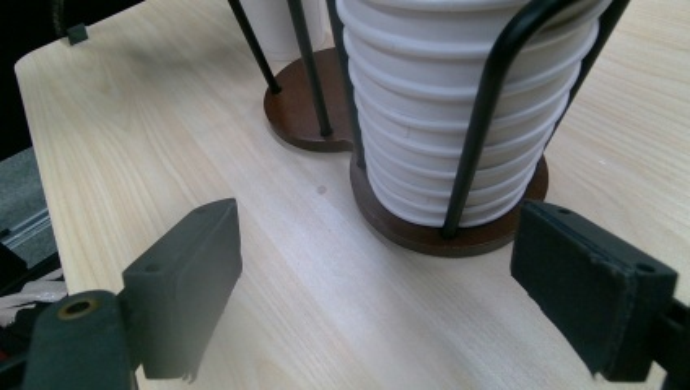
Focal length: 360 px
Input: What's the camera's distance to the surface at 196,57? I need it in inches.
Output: Looks like 13.3 in.
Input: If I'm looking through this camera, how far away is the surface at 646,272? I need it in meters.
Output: Maybe 0.063 m.
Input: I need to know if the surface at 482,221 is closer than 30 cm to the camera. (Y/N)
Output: Y.
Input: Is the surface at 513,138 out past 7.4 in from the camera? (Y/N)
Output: N.
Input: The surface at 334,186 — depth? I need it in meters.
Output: 0.217 m, roughly.
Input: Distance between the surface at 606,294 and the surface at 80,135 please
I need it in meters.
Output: Straight line: 0.360 m.
